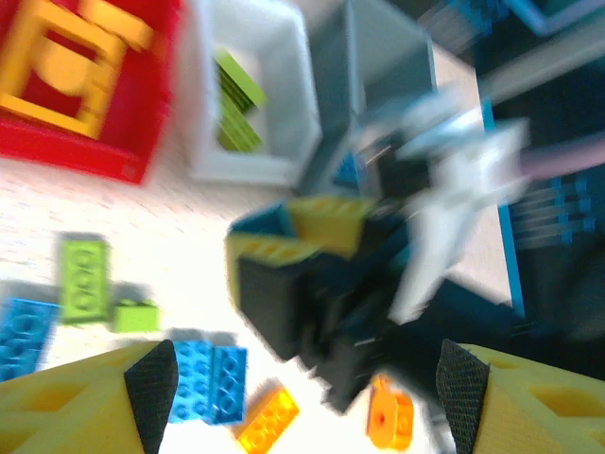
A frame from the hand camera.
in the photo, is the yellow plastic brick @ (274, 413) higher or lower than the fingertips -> lower
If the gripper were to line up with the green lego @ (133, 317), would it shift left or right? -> left
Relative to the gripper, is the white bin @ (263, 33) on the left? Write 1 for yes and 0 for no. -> 1
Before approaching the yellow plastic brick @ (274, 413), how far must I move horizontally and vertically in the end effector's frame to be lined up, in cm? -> 3.0 cm to the left / 24.0 cm down
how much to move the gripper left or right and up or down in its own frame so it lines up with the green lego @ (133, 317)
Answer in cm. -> 13.3 cm to the left / 11.5 cm down
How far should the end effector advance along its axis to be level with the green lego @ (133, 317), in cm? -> around 14.7 cm
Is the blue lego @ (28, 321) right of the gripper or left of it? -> left
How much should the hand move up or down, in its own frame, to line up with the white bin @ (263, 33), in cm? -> 7.9 cm up
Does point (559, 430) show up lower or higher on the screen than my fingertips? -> lower
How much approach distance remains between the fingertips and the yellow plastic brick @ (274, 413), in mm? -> around 158 mm
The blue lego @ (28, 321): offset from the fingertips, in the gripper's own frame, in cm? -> 19.3 cm to the left / 10.0 cm down / 12.3 cm forward
